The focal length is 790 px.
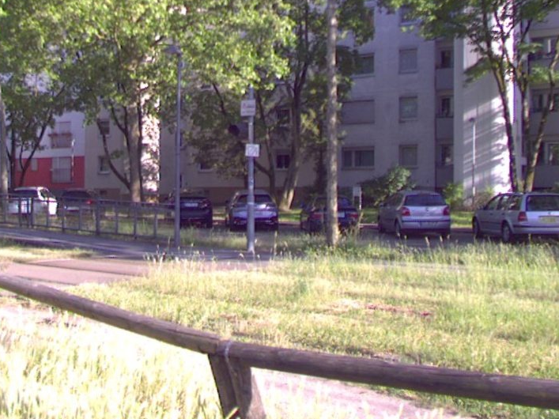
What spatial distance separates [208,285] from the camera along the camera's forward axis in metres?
10.5

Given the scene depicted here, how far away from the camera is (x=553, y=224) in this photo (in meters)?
22.0

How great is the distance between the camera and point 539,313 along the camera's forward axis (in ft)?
27.2

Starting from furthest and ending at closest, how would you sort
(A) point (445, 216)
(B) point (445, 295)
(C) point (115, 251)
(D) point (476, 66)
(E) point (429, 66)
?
(E) point (429, 66), (D) point (476, 66), (A) point (445, 216), (C) point (115, 251), (B) point (445, 295)

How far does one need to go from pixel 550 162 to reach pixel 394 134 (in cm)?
883

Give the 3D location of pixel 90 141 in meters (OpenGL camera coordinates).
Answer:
(-14.72, 5.10, -59.92)

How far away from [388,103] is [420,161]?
3910 mm

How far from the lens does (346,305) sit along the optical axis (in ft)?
30.9

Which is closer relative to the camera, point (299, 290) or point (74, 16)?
point (299, 290)

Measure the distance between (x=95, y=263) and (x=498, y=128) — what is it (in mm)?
29624

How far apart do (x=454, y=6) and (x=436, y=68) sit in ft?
39.4

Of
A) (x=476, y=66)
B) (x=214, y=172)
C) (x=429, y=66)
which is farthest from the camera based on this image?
(x=214, y=172)

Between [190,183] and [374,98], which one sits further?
[190,183]

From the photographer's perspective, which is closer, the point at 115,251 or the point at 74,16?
the point at 115,251

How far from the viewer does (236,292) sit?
1007cm

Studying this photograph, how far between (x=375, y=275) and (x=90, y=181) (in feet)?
164

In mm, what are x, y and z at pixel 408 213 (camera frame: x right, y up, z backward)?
(3861, -85, -24641)

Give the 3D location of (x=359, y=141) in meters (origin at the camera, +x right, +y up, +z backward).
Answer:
(4.76, 4.02, -48.74)

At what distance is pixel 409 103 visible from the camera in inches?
1868

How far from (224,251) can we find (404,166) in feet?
103

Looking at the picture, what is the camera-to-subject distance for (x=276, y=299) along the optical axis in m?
9.74

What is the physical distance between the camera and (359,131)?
48761 millimetres

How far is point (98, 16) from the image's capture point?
2606 cm
